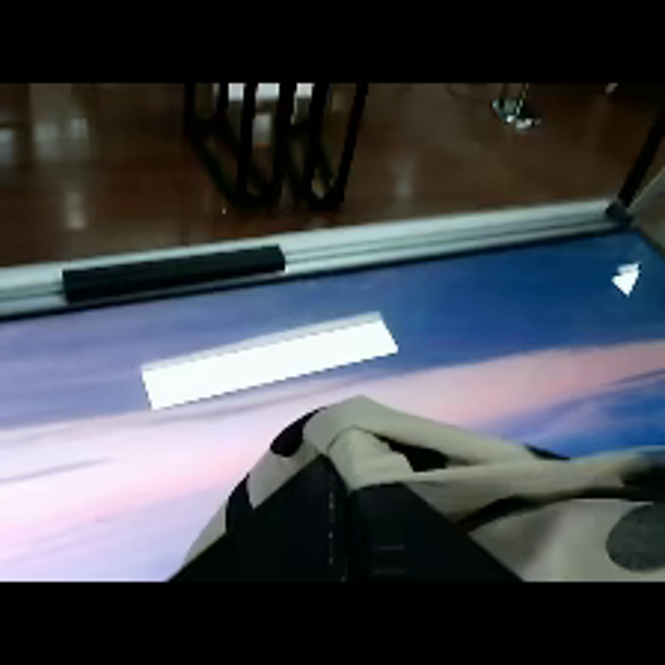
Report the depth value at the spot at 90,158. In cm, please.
Depth: 237.1 centimetres.

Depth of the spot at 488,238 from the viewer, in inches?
Close to 43.2 inches.

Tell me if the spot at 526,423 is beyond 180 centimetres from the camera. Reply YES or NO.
NO

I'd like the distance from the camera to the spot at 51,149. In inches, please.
93.4 inches.

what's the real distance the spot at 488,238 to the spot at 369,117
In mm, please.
Around 1977 millimetres.

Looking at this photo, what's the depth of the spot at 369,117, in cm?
The camera is 291.7 centimetres from the spot at 369,117.

